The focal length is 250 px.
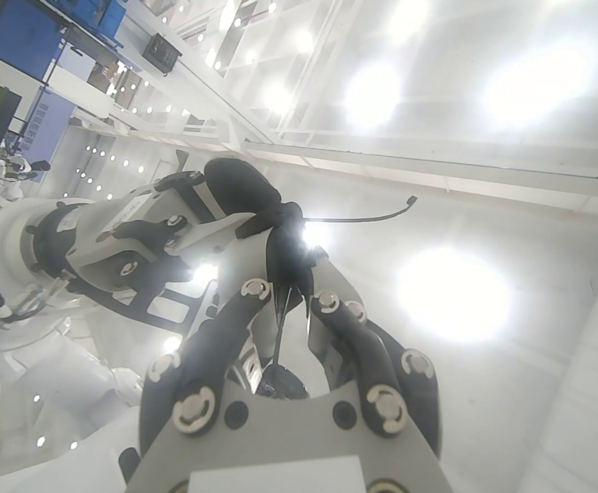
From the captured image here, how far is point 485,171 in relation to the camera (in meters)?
3.917

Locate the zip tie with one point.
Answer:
[364, 220]

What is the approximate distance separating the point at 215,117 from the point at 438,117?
4421 millimetres

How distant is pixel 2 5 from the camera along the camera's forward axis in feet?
10.255

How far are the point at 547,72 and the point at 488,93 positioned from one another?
65.8 centimetres

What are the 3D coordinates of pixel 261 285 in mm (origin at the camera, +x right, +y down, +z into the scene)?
(-14, 15, 96)

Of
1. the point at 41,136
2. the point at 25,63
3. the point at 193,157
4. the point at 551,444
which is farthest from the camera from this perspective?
the point at 193,157

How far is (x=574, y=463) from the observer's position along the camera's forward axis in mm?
3865

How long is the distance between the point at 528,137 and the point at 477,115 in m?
0.764

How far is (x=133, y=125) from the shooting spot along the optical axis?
5.908m

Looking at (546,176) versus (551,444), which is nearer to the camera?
(546,176)

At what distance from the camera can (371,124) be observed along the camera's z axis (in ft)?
14.697

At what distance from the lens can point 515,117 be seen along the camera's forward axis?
3.612 m

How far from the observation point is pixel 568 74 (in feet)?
10.777

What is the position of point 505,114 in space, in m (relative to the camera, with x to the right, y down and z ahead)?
(3.052, -1.965, 3.654)

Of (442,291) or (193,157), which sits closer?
(442,291)

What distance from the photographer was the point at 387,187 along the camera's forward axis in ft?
15.935

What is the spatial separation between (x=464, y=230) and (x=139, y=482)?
5.270 m
